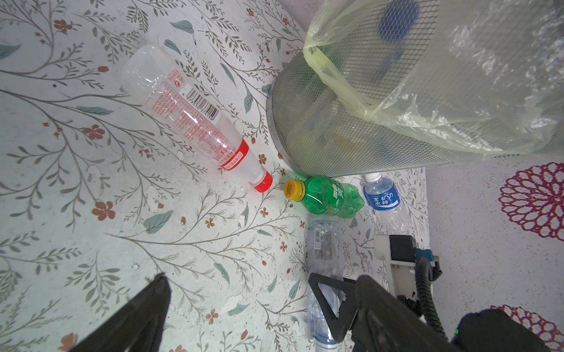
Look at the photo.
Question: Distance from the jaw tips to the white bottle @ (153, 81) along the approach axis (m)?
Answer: 0.138 meters.

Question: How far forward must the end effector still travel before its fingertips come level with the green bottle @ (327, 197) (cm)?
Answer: 19.9 centimeters.

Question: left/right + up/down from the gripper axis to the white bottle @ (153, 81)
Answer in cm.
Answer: 10.6 centimeters to the left, 7.8 centimeters up.

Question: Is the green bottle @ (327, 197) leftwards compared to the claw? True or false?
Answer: False.

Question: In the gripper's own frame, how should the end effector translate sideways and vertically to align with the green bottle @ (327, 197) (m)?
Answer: 0.094 meters to the right, 0.082 meters down.

